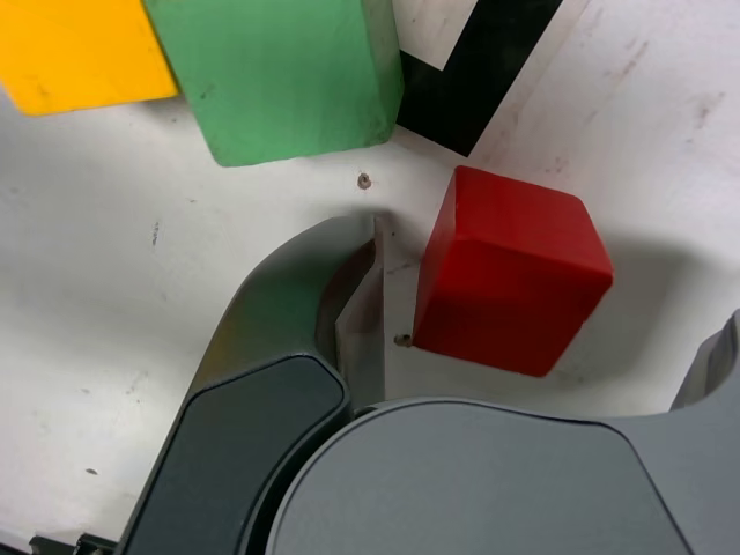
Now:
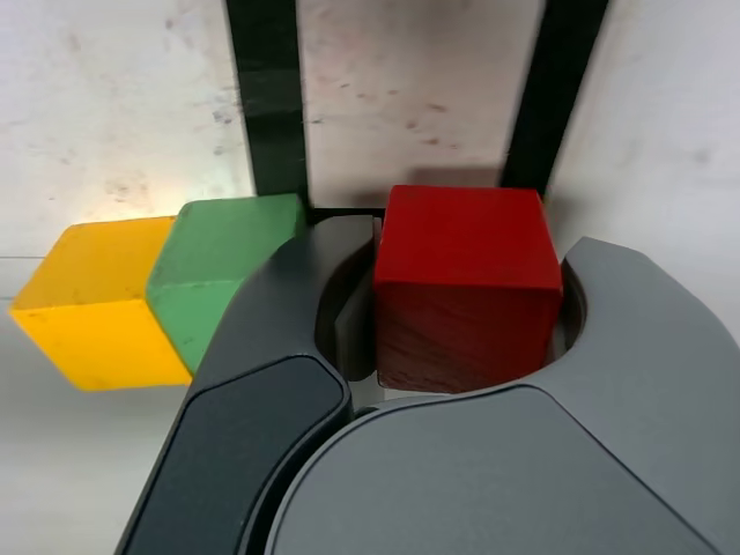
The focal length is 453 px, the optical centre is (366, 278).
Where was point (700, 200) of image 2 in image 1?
[704, 192]
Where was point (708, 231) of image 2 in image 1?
[694, 244]
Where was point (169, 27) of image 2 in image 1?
out of view
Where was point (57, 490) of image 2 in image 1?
out of view
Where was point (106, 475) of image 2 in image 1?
out of view
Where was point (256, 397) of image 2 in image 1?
on the gripper
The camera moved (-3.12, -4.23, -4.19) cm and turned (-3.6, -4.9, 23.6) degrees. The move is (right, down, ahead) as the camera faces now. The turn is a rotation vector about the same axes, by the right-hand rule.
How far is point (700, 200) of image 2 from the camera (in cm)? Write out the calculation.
In image 1: (704, 192)
Lens distortion: small
With the camera's turn undone = (704, 192) rotated by (3.6, 4.9, -23.6) degrees = (700, 7)
Disparity in y = 7 - 200 = -193 px
Pixels from centre = 7 - 278 = -271 px
Depth = (focal length * move down - pixels from centre * move ahead) / disparity = (453 * (-4.23) - (-271) * (-4.19)) / (-193) = (-1916.19 - 1135.49) / (-193) = -3051.68 / (-193) = 15.8 cm
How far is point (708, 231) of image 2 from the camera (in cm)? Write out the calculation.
In image 1: (694, 244)
Lens distortion: small
With the camera's turn undone = (694, 244) rotated by (3.6, 4.9, -23.6) degrees = (710, 65)
Disparity in y = 65 - 231 = -166 px
Pixels from centre = 65 - 278 = -213 px
Depth = (focal length * move down - pixels from centre * move ahead) / disparity = (453 * (-4.23) - (-213) * (-4.19)) / (-166) = (-1916.19 - 892.47) / (-166) = -2808.66 / (-166) = 16.9 cm
